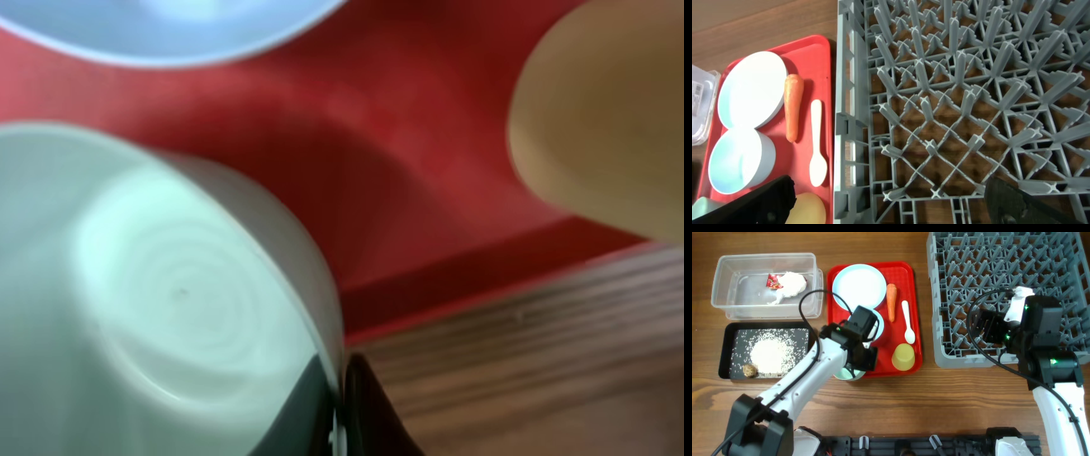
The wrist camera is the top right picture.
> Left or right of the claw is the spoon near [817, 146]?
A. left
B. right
A
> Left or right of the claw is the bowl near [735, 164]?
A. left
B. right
A
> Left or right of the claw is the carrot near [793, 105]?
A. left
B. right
A
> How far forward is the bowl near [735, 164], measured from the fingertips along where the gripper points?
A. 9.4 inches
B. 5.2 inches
A
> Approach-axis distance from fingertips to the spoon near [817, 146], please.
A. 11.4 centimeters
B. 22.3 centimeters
B
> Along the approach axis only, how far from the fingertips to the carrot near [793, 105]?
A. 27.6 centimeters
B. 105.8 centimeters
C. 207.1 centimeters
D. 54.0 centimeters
A
